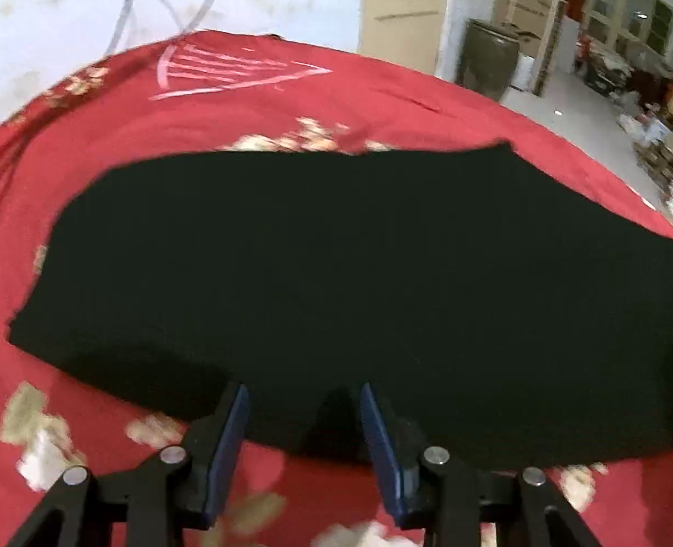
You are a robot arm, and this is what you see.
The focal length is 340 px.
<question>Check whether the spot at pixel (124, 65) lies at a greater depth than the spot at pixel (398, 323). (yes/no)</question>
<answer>Yes</answer>
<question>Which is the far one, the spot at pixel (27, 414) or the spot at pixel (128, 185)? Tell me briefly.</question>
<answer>The spot at pixel (128, 185).</answer>
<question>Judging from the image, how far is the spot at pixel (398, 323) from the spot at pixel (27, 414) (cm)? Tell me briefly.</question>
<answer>My estimate is 20.5 centimeters.</answer>
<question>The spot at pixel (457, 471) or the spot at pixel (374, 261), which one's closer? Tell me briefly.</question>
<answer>The spot at pixel (457, 471), I think.</answer>
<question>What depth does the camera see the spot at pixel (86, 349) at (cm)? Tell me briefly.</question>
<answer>Estimated at 13.7 centimeters.</answer>
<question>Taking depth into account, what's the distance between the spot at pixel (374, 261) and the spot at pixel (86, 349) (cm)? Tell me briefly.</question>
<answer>~16.0 centimeters</answer>
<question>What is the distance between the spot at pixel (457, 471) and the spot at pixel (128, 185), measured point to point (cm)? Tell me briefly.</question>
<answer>roughly 24.2 centimeters</answer>
